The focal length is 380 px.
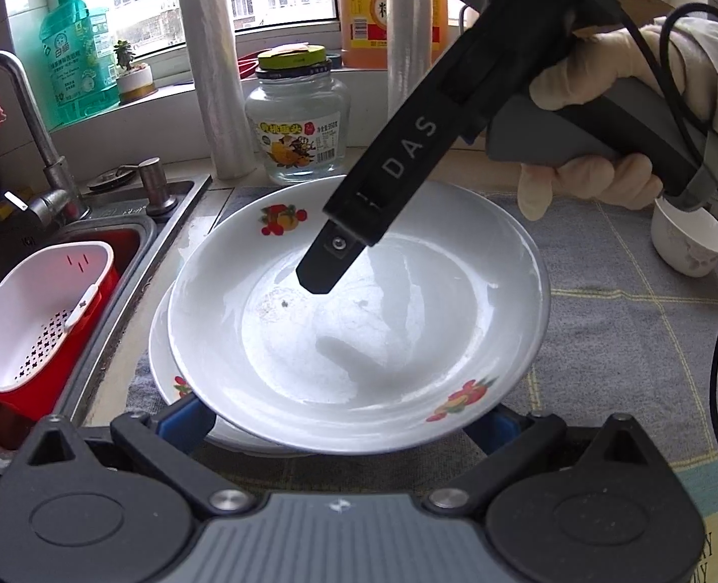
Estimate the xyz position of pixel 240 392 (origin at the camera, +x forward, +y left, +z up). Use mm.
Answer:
(137, 46, -39)

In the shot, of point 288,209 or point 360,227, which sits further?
point 288,209

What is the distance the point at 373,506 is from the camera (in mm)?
60

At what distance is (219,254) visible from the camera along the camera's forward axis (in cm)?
19.2

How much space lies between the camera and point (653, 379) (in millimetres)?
209

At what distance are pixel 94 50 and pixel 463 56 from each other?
2.002 ft

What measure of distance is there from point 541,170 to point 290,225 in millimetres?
144

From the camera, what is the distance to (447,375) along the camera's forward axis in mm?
149

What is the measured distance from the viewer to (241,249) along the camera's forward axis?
20.4 cm

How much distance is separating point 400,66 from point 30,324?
0.530 metres

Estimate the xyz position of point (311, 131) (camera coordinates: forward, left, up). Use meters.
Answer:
(0.357, 0.047, 0.164)

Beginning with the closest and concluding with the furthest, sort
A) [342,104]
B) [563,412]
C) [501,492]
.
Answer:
[501,492] → [563,412] → [342,104]

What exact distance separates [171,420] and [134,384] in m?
0.152

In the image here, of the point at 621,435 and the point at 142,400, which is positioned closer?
the point at 621,435

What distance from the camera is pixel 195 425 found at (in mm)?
111

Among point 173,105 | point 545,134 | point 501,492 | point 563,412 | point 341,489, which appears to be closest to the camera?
point 501,492

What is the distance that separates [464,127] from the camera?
0.097 metres

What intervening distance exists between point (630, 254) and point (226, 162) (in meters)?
0.469

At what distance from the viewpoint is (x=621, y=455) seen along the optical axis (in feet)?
0.243

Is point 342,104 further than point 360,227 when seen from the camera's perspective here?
Yes

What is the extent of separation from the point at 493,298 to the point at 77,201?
521 millimetres

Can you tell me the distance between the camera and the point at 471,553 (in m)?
0.047

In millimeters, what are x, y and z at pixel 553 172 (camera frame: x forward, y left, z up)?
(155, -93, 57)
